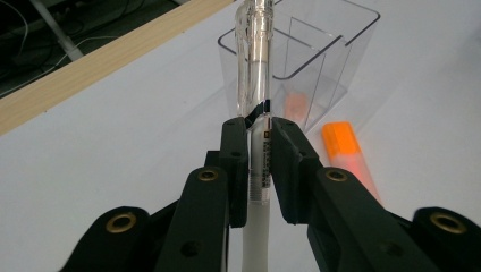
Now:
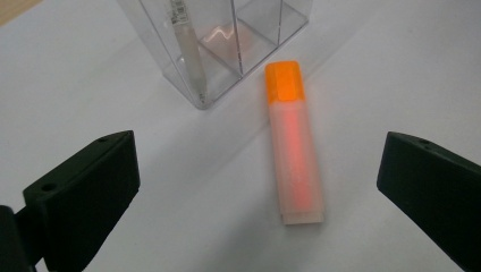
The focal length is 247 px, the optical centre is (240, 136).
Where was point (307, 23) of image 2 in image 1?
[347, 92]
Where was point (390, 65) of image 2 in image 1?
[420, 124]
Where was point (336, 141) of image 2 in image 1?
[390, 186]
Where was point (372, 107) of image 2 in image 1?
[413, 158]
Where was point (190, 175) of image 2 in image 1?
[271, 217]
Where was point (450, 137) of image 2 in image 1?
out of view
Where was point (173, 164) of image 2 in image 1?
hidden
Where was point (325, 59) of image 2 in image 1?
[366, 120]
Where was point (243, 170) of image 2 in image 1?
hidden
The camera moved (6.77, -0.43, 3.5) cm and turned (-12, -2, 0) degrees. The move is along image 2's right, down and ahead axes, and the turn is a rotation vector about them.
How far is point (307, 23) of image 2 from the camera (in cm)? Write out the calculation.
Match in image 1: (347, 92)
Lens distortion: small
Corrected for the turn = (347, 92) rotated by (12, 2, 0) degrees = (365, 34)
Disparity in x = 365 - 307 = 58 px
Pixels from centre = 365 - 240 = 125 px
Depth = (focal length · move right - pixels from centre · move ahead) / disparity = (247 · 6.77 - 125 · 3.5) / 58 = (1672.19 - 437.5) / 58 = 1234.69 / 58 = 21.3 cm
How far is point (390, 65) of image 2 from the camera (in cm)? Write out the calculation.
Match in image 1: (420, 124)
Lens distortion: small
Corrected for the turn = (420, 124) rotated by (12, 2, 0) degrees = (440, 70)
Disparity in x = 440 - 390 = 50 px
Pixels from centre = 440 - 240 = 200 px
Depth = (focal length · move right - pixels from centre · move ahead) / disparity = (247 · 6.77 - 200 · 3.5) / 50 = (1672.19 - 700) / 50 = 972.19 / 50 = 19.4 cm
